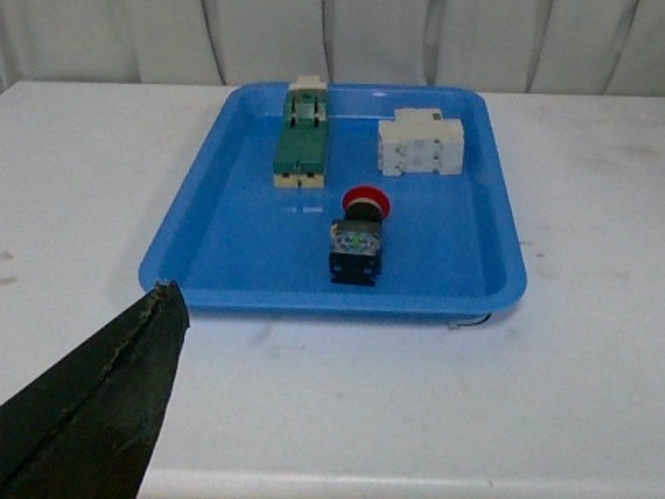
Which way is the blue tray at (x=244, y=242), left or right of the gripper jaws?
A) left
B) right
A)
With 20 cm more along my pointing direction, would I still be short of the blue tray?
A) No
B) Yes
B)
